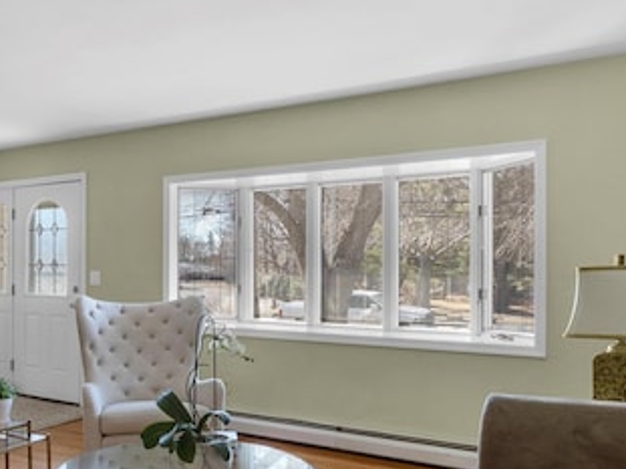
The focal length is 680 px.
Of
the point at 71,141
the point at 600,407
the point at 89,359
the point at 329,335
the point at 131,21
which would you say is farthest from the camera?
the point at 71,141

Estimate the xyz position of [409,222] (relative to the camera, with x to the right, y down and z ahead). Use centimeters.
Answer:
(60, -7, 455)

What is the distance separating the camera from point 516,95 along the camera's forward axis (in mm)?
4084

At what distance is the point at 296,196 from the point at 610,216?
1958 mm

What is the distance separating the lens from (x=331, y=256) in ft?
15.7

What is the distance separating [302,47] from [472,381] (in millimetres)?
2138

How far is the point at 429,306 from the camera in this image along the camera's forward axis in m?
4.46

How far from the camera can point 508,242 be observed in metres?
4.24

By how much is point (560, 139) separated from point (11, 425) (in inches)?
127

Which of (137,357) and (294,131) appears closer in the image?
(137,357)

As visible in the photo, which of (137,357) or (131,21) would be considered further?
(137,357)

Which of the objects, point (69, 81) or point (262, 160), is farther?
point (262, 160)

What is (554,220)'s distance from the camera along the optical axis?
3965mm

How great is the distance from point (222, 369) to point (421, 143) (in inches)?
81.8

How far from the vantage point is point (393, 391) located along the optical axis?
4.31 m

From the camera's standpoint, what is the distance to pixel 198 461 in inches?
101

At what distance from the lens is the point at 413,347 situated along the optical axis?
4268 millimetres

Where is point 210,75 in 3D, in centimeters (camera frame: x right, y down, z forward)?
(-59, -89, 389)

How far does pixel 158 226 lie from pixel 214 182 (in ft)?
1.92

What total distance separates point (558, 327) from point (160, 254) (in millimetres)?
2790

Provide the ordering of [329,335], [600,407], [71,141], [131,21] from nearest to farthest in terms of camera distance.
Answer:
[600,407]
[131,21]
[329,335]
[71,141]

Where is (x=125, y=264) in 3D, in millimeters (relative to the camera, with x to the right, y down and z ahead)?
(-1499, 239, 5270)

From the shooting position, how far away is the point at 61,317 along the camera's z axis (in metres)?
5.63
